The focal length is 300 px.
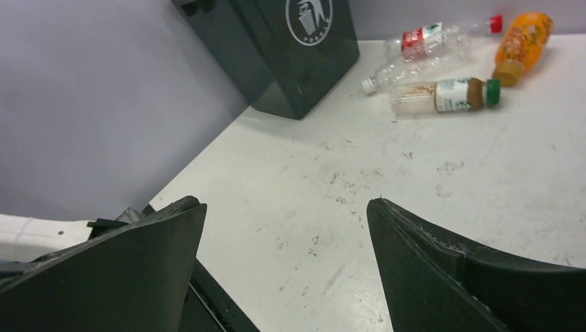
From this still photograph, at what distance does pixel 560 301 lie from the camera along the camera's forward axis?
0.048 meters

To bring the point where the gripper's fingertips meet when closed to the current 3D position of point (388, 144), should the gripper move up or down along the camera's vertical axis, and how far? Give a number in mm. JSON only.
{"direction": "up", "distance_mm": 55}

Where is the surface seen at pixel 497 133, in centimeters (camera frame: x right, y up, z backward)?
(31.3, 4.8, -45.0)

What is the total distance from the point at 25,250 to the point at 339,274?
17.40 inches

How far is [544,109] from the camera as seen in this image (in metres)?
0.444

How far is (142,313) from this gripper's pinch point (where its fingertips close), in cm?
7.8

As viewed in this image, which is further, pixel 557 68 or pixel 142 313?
pixel 557 68

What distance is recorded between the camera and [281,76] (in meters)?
0.618

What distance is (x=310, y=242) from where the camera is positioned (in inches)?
18.36

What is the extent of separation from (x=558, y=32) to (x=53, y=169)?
3.364 feet

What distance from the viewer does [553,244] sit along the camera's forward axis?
1.068ft

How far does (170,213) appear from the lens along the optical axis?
115mm

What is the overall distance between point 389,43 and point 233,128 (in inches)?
17.49

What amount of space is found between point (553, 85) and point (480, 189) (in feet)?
0.753

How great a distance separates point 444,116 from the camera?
1.705 feet

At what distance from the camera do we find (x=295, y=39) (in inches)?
23.72

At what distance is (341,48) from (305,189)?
368 millimetres

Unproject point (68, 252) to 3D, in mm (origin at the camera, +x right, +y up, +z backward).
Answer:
(-57, -22, -76)

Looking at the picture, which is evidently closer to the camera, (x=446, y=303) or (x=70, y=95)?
(x=446, y=303)

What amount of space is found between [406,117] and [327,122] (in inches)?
6.55

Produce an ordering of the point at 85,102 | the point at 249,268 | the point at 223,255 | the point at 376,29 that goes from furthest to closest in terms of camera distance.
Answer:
the point at 376,29
the point at 85,102
the point at 223,255
the point at 249,268

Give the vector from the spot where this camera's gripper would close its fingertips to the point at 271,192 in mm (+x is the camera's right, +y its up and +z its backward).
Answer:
(-35, -34, -433)

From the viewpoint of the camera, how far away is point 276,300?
0.425 meters

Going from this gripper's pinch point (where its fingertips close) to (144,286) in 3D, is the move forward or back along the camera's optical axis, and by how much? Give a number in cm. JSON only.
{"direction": "back", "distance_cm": 6.1}

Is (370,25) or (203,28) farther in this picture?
(370,25)

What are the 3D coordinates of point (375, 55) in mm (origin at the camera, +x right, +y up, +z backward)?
(214, 278, -756)

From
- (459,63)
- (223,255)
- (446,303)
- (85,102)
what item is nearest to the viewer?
(446,303)
